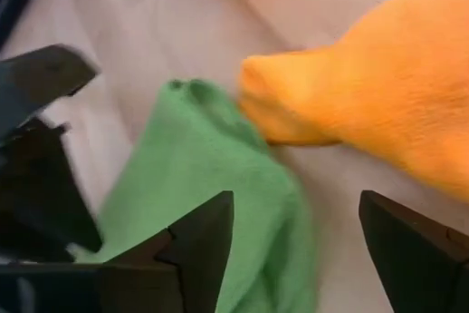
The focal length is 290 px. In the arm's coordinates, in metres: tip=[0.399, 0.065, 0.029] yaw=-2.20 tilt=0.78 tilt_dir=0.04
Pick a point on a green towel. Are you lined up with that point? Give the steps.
Green towel: pixel (200, 157)
Spot straight below the gripper: (340, 205)
Gap right in the image: about -0.089 m
Gap up in the image: about 0.032 m
Image right, in the arm's axes = (cos(yaw), sin(yaw)) = (cos(-2.20), sin(-2.20)) = (-0.589, -0.808)
Image up, in the arm's axes = (-sin(yaw), cos(yaw)) = (0.808, -0.589)
Move = gap right * image right + gap up * image up = -0.089 * (-0.589, -0.808) + 0.032 * (0.808, -0.589) = (0.078, 0.053) m
Goal = tip + move = (0.399, 0.065) + (0.078, 0.053) = (0.477, 0.118) m
Length of the move = sqrt(0.078^2 + 0.053^2) = 0.094 m
Lined up (within 0.02 m)? 0.094 >= 0.02, so no
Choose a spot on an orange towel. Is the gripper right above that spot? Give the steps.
Orange towel: pixel (434, 89)
Spot straight below the gripper: (340, 205)
Gap right in the image: about 0.047 m
Gap up in the image: about 0.039 m
Image right, in the arm's axes = (cos(yaw), sin(yaw)) = (cos(-2.20), sin(-2.20)) = (-0.589, -0.808)
Image up, in the arm's axes = (-sin(yaw), cos(yaw)) = (0.808, -0.589)
Move = gap right * image right + gap up * image up = 0.047 * (-0.589, -0.808) + 0.039 * (0.808, -0.589) = (0.004, -0.061) m
Goal = tip + move = (0.399, 0.065) + (0.004, -0.061) = (0.403, 0.004) m
Length of the move = sqrt(0.004^2 + (-0.061)^2) = 0.061 m
Lined up (within 0.02 m)? 0.061 >= 0.02, so no
